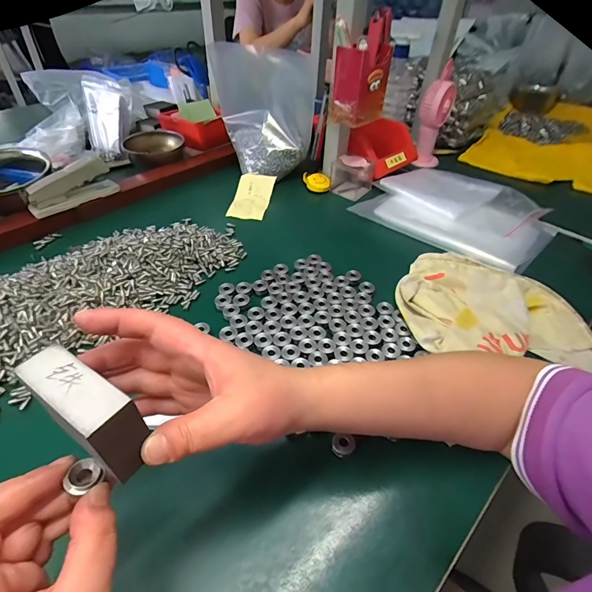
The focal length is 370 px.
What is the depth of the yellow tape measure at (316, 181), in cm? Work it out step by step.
Endpoints: (302, 181), (330, 181)
Real span ≈ 5.0 cm
Span in the image = 330 − 302 = 28 px
Distance from the camera = focal length × real span / span in the image = 370 × 5.0 / 28 = 66.1 cm
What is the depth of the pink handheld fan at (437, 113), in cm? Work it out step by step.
Endpoints: (450, 57), (419, 167)
Real span ≈ 23.1 cm
Span in the image = √((450 − 419)² + (167 − 57)²) = 114 px
Distance from the camera = focal length × real span / span in the image = 370 × 23.1 / 114 = 75.0 cm
